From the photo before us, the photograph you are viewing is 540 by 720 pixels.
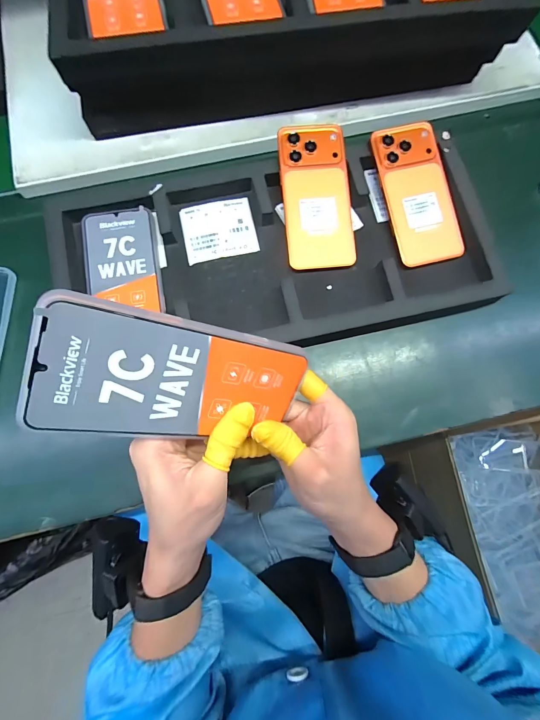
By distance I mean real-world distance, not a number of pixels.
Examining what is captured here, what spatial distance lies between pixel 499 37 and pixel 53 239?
0.536m

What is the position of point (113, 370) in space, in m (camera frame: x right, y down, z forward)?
(-0.085, 0.006, 0.174)

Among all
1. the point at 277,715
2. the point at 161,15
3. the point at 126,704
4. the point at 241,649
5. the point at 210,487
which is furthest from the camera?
the point at 241,649

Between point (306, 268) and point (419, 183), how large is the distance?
6.60 inches

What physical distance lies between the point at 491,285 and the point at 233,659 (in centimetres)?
50.7

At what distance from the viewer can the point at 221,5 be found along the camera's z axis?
13.16 inches

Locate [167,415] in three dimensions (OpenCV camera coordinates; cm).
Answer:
(-6.4, 3.5, 20.2)

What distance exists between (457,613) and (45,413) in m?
0.331

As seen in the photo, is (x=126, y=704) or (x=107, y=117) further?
(x=107, y=117)

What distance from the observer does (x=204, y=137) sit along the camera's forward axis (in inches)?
15.83

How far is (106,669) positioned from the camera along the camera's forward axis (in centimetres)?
26.0

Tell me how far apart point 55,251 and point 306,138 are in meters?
0.304

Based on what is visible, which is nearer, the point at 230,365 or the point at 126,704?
the point at 230,365

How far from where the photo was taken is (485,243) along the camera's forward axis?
1.202 feet

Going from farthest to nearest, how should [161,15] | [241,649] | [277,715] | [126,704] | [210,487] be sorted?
1. [241,649]
2. [161,15]
3. [277,715]
4. [126,704]
5. [210,487]

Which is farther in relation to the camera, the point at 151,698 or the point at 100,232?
the point at 100,232

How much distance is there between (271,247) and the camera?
1.246ft

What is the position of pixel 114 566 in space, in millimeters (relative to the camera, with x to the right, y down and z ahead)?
(-120, 160, 250)

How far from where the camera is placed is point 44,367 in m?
0.159

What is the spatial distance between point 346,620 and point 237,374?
1.129 ft

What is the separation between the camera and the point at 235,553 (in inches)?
17.89

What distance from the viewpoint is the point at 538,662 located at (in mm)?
257

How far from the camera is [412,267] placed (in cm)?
37.0
